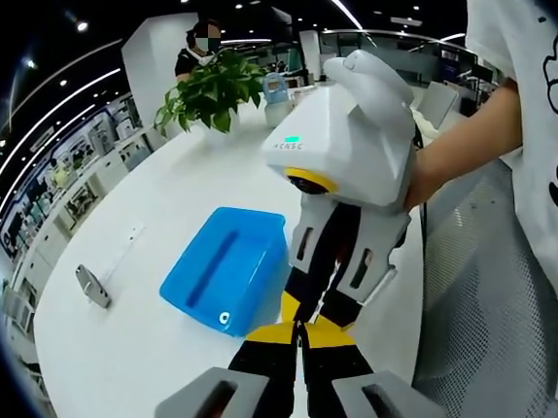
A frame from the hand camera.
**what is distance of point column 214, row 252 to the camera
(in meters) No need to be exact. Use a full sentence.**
The estimated depth of point column 214, row 252 from the camera is 0.32 meters.

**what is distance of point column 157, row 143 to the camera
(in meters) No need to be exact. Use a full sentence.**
The estimated depth of point column 157, row 143 from the camera is 2.39 meters.

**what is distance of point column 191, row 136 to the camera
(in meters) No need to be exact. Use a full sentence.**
The estimated depth of point column 191, row 136 from the camera is 0.92 meters.

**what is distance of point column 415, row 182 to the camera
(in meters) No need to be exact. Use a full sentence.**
The estimated depth of point column 415, row 182 from the camera is 0.14 meters.

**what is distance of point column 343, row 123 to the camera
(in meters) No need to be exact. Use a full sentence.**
The estimated depth of point column 343, row 123 from the camera is 0.09 meters.

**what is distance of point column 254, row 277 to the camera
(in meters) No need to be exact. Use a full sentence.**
The estimated depth of point column 254, row 277 from the camera is 0.23 meters.

